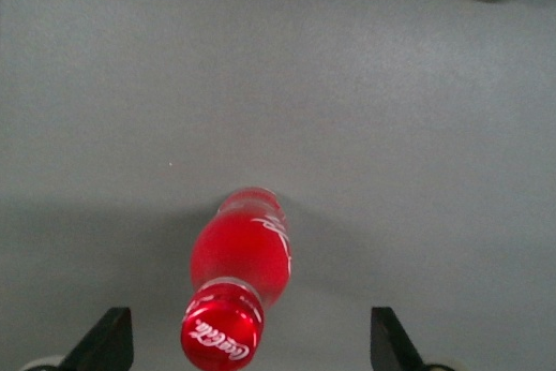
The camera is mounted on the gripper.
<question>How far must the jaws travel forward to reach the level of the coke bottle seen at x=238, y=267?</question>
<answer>approx. 1.9 centimetres</answer>
